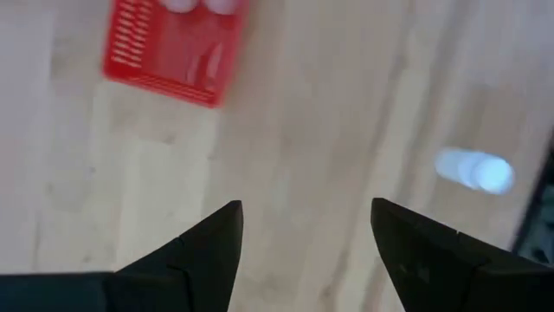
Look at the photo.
the spot at pixel (54,123) distance from lens (mm):
313
the basket at pixel (174,47) camera range (mm):
307
closer to viewer the spot at pixel (239,217) vs the spot at pixel (253,143):
spot at pixel (239,217)
d(the spot at pixel (239,217), the basket at pixel (174,47)) (mm):
273
distance between the spot at pixel (253,143) and the spot at pixel (121,87) (mm):
160
